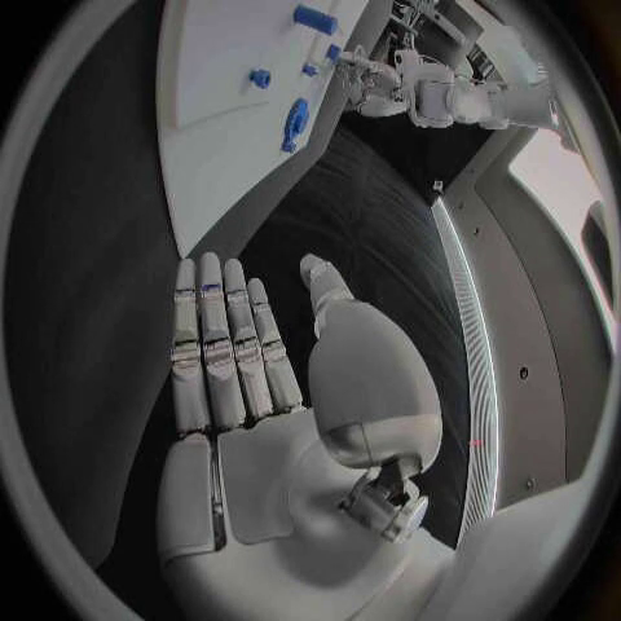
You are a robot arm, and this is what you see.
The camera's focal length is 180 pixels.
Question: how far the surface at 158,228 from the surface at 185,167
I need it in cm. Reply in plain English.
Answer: Going straight from the surface at 158,228 to the surface at 185,167 covers 5 cm.

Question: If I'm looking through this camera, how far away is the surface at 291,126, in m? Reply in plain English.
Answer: Along the camera's viewing axis, the surface at 291,126 is 0.21 m out.

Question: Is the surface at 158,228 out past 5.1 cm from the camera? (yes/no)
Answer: Yes.

